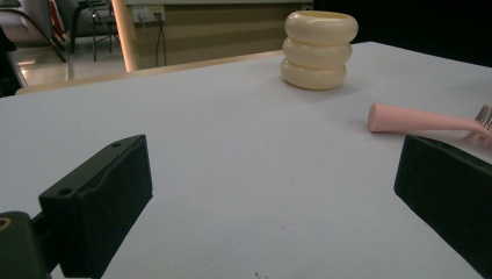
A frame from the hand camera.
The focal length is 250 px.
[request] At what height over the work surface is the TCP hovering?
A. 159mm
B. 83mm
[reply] B
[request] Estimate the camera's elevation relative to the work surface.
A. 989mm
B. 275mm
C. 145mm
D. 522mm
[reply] C
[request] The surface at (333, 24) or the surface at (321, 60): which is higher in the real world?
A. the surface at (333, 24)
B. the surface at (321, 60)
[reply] A
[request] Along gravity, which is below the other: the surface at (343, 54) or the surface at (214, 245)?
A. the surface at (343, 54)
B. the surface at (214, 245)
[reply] B
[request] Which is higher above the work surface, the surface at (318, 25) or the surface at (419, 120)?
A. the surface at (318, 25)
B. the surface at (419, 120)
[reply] A
